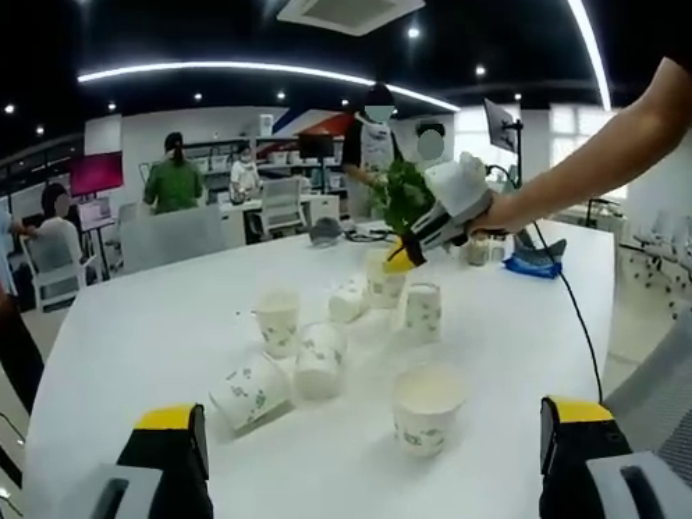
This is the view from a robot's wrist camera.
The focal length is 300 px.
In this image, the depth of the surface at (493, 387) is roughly 0.3 m.
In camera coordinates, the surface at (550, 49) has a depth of 2.5 m.
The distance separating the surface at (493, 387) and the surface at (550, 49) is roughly 4.6 m.
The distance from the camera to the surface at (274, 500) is 0.2 m.
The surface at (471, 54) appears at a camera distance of 3.3 m.
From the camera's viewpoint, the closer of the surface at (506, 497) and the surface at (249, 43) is the surface at (506, 497).
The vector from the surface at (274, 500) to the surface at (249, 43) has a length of 4.4 m.
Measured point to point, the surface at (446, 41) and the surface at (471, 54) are 0.6 m apart.
